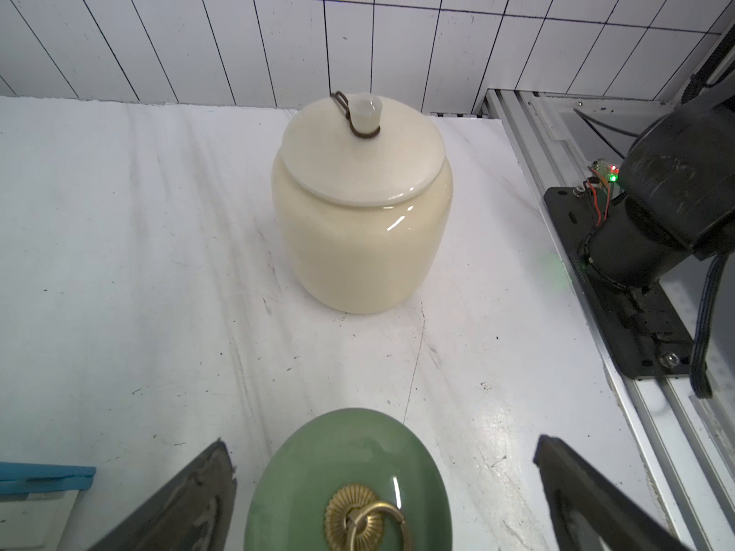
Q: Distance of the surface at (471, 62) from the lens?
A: 42.1 centimeters
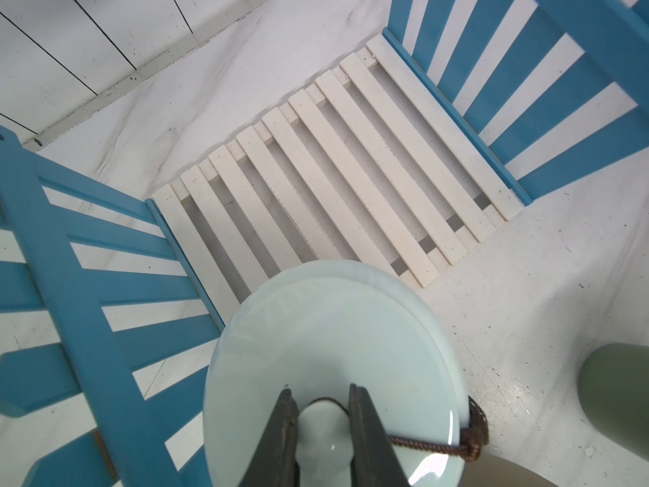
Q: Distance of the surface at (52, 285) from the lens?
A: 11.6 centimeters
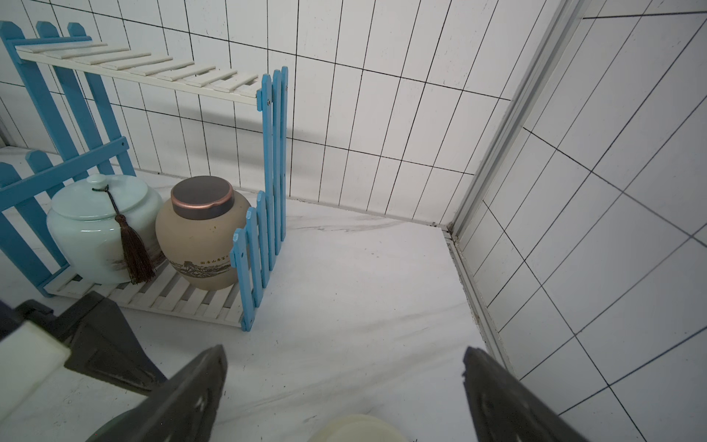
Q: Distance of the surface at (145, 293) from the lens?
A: 36.5 centimeters
